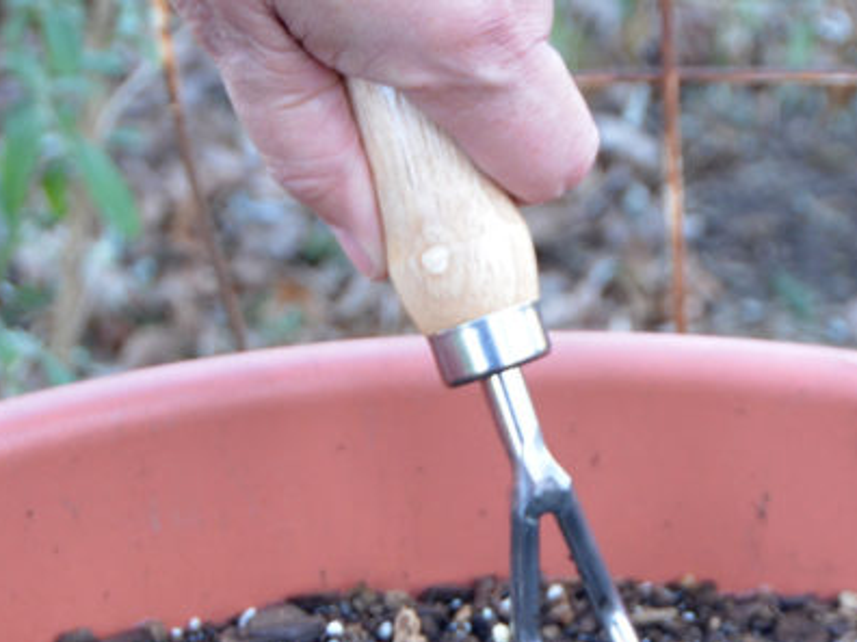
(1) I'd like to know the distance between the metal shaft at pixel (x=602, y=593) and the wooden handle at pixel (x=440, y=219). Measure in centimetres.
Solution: 10.9 cm
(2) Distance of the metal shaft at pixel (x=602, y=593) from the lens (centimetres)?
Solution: 56.5 cm
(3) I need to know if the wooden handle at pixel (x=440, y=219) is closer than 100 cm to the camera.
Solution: yes
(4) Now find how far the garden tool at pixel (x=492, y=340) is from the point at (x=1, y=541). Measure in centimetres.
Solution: 14.1 cm
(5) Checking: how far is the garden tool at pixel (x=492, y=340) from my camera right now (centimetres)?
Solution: 51.8 cm
